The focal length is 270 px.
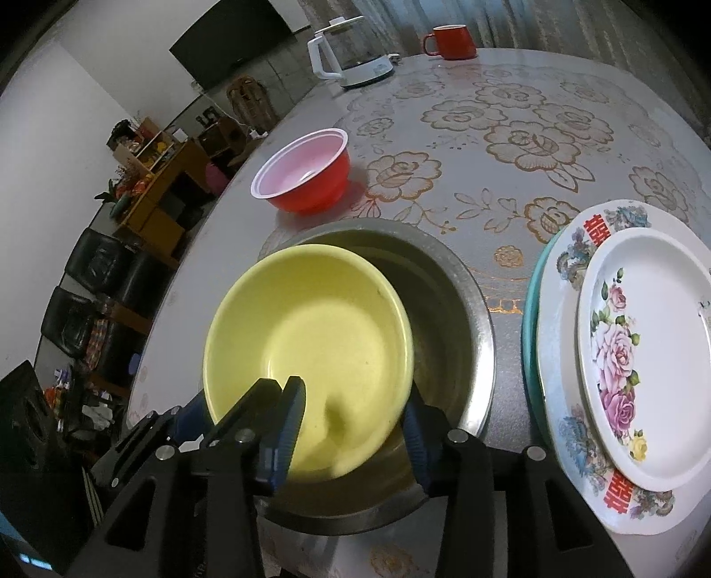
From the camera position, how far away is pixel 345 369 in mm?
143

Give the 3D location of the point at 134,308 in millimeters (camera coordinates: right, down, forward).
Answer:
(-1819, -17, 1788)

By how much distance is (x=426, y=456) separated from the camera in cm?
7.0

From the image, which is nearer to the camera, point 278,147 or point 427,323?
point 427,323

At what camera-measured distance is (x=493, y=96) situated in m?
0.262

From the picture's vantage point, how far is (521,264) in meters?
0.159

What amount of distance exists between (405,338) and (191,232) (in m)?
2.934

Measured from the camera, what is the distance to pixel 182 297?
0.329 meters

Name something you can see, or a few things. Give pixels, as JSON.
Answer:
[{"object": "rose-patterned plate", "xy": [645, 356]}]

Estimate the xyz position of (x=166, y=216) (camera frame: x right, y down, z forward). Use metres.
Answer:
(-1.734, -0.886, 2.049)

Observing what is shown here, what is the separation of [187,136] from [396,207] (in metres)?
3.015

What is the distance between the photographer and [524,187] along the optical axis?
0.182 m

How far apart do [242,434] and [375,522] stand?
0.063 metres

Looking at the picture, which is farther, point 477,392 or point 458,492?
point 477,392

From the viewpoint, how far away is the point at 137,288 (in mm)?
1803

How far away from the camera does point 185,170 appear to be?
2099mm

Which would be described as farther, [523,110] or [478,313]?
[523,110]

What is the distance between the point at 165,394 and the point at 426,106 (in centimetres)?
51.5
